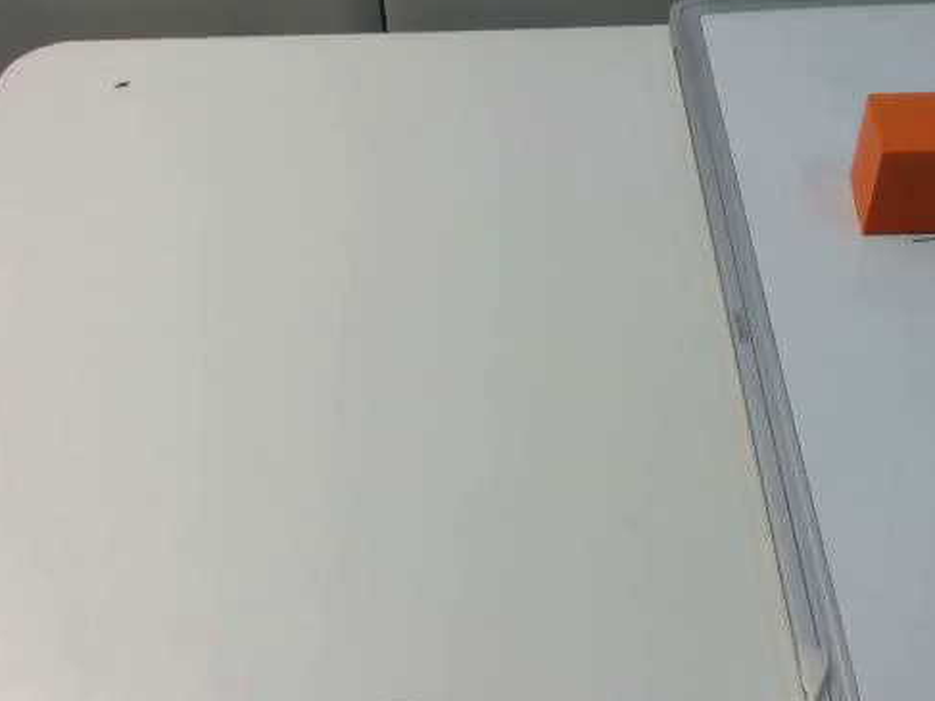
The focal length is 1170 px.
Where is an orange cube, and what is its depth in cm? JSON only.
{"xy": [920, 162], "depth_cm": 55.4}
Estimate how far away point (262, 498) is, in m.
0.504
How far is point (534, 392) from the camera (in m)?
0.539
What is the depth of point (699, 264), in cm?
59.3
